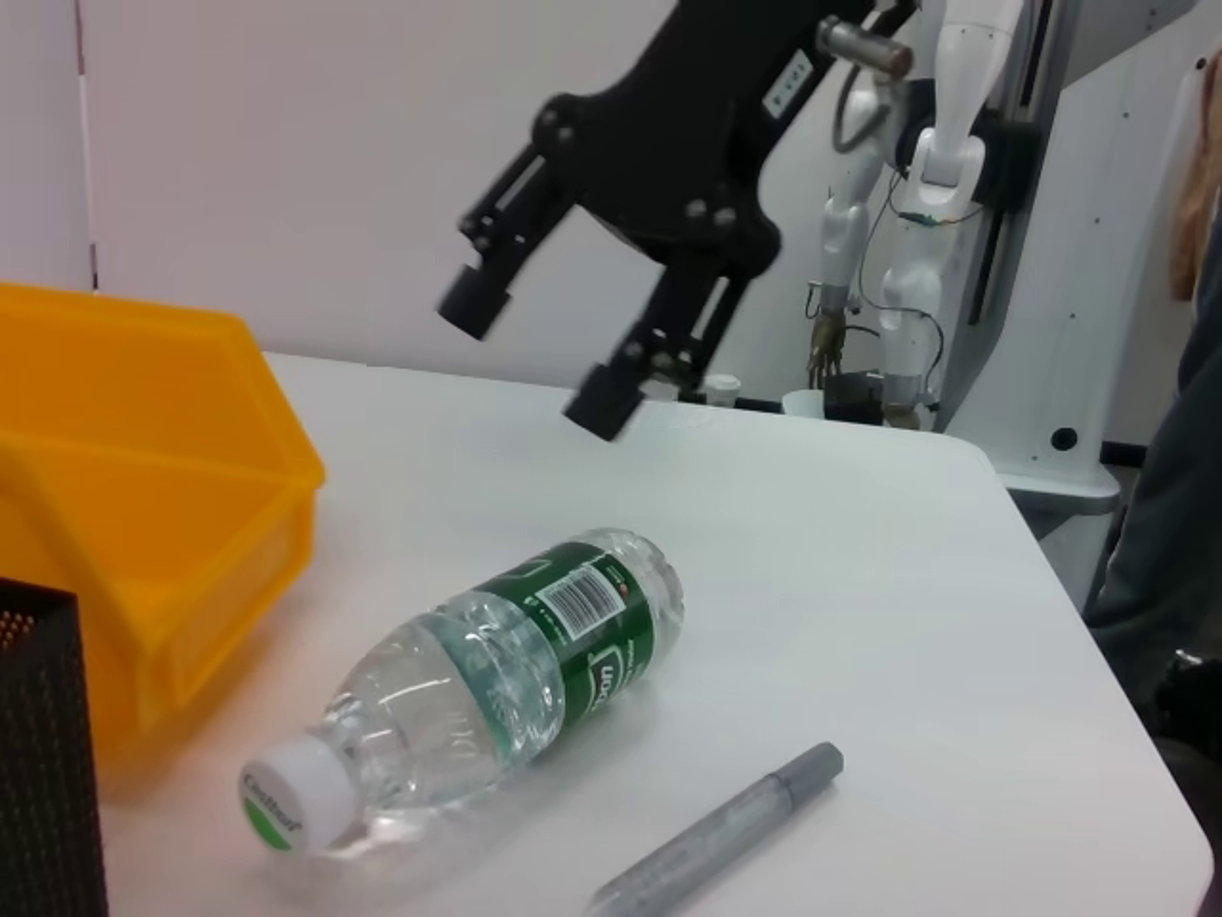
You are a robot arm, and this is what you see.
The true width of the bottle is 5.6 cm.
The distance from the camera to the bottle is 35.0 cm.
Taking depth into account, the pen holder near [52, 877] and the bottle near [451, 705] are 11.4 cm apart.
